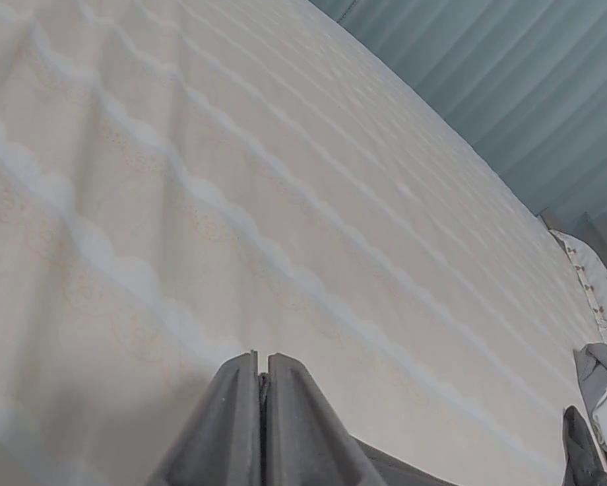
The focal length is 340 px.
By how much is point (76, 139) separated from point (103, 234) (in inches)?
2.31

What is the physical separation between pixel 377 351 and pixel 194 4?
0.437 metres

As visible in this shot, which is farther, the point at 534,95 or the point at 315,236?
the point at 534,95

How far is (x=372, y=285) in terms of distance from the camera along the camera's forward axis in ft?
0.848

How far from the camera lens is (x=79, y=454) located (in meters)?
0.095

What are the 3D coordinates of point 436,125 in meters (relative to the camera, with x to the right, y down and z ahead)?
(0.369, -0.309, 0.876)

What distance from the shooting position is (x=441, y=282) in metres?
0.337

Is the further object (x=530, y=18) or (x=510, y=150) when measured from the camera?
(x=510, y=150)

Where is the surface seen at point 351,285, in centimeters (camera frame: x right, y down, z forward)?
(3.4, 3.0, 24.3)

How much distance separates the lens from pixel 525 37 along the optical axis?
1.118m

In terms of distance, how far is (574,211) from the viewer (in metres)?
1.541

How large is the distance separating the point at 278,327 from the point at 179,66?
0.225m

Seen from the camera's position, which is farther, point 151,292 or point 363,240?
point 363,240

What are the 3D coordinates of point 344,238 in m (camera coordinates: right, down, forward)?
(0.031, -0.003, 0.268)

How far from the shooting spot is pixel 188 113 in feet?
0.744

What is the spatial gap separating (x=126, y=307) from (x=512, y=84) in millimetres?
1623

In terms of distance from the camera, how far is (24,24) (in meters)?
0.160

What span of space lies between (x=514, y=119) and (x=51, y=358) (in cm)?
169.3

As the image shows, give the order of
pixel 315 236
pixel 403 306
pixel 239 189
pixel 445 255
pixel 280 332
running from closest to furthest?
pixel 280 332
pixel 239 189
pixel 315 236
pixel 403 306
pixel 445 255

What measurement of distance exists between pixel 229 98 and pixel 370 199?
0.542ft

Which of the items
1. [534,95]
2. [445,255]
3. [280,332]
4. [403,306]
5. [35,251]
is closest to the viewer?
[35,251]

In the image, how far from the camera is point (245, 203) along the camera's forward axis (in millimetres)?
218

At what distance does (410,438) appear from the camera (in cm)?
19.9
